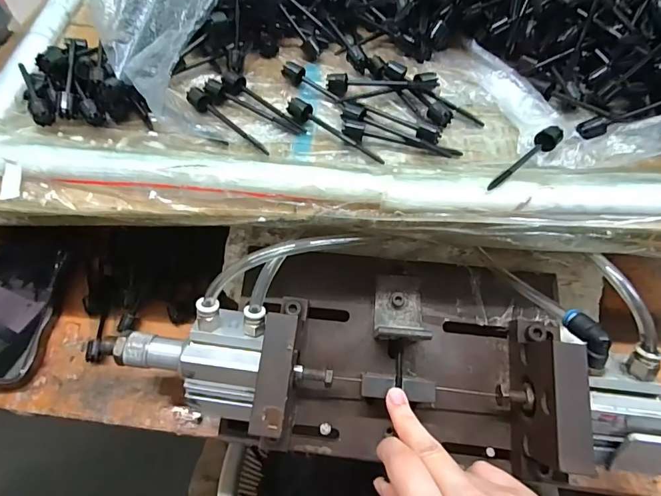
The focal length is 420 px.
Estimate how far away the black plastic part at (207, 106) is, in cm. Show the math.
Edge pixels: (192, 86), (266, 155)
Real size: about 7.5 cm
Apparent size = sqrt((266 - 192)^2 + (155 - 86)^2) = 101 px
Distance from the camera = focal length * real size / apparent size = 420 * 7.5 / 101 = 31.2 cm
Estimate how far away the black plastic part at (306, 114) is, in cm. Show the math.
Edge pixels: (287, 106), (384, 161)
Real size: about 8.1 cm
Apparent size = sqrt((384 - 287)^2 + (161 - 106)^2) = 112 px
Distance from the camera = focal length * real size / apparent size = 420 * 8.1 / 112 = 30.4 cm
